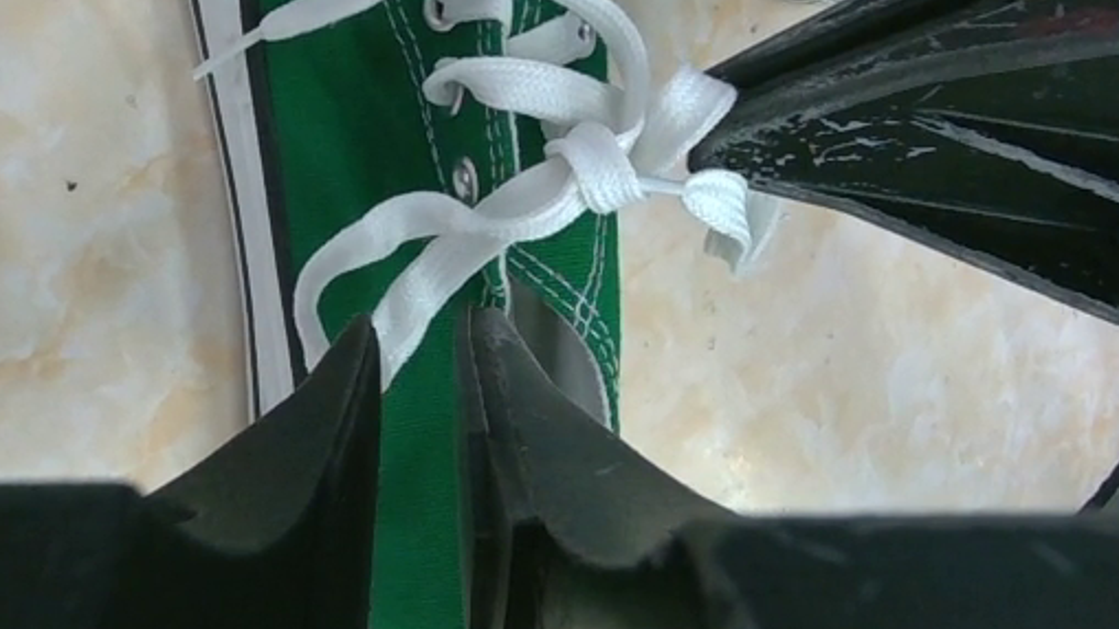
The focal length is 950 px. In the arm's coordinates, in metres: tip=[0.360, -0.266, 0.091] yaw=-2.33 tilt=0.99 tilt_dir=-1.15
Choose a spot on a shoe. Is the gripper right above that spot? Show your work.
Shoe: pixel (442, 152)
Going straight down, the gripper lands at: (311, 308)
Gap right in the image ≈ 0.014 m
Gap up in the image ≈ 0.029 m
Image right, in the arm's axes = (cos(yaw), sin(yaw)) = (cos(-2.33), sin(-2.33)) = (-0.688, -0.725)
Image up, in the arm's axes = (-sin(yaw), cos(yaw)) = (0.725, -0.688)
Move = gap right * image right + gap up * image up = 0.014 * (-0.688, -0.725) + 0.029 * (0.725, -0.688) = (0.011, -0.030) m
New position = tip + move = (0.360, -0.266) + (0.011, -0.030) = (0.371, -0.296) m
Length of the move = sqrt(0.011^2 + (-0.030)^2) = 0.032 m
Lined up (within 0.02 m)? 0.032 >= 0.02, so no
